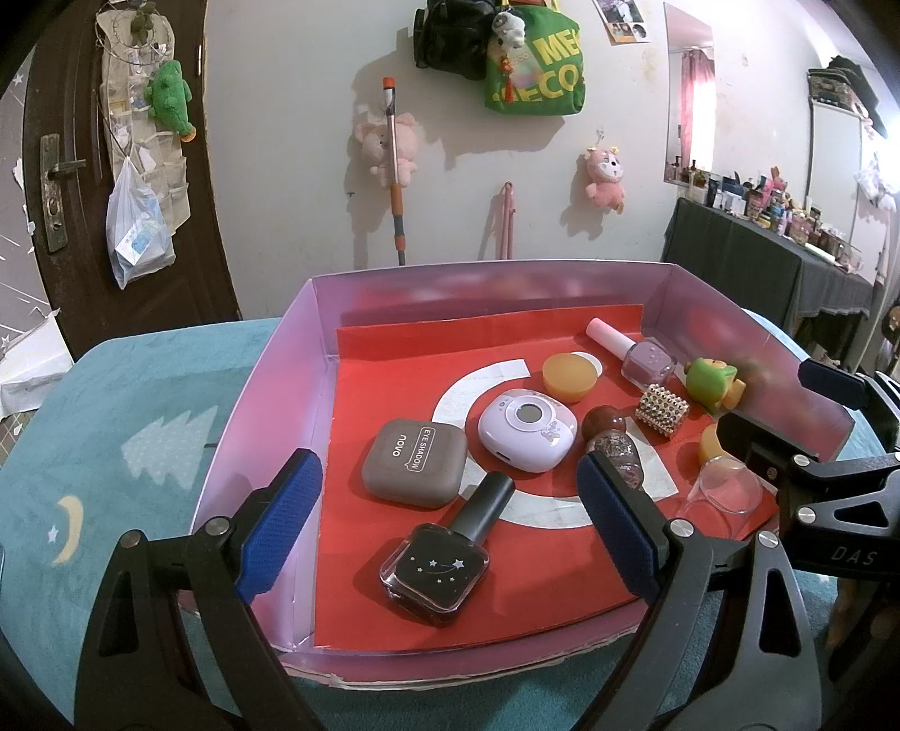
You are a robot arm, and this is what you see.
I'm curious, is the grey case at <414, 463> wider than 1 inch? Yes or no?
yes
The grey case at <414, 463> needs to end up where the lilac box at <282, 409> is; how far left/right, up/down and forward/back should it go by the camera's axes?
left by 2.7 inches; up by 0.9 inches; forward by 0.0 inches
